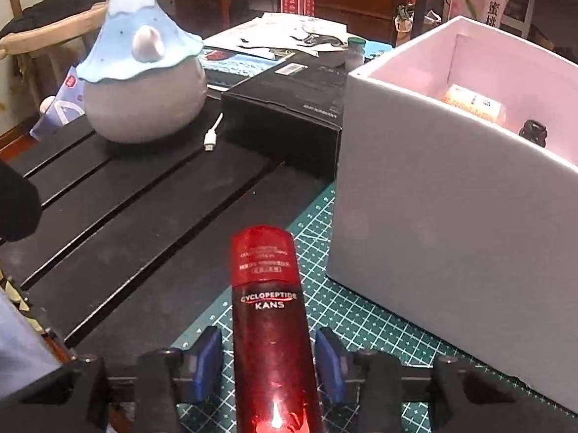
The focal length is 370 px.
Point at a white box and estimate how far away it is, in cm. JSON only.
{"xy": [487, 236], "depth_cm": 11.7}
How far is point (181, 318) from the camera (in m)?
0.183
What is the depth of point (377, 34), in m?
1.552
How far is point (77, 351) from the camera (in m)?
0.170
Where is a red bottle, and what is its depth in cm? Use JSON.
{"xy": [273, 359], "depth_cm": 12.1}
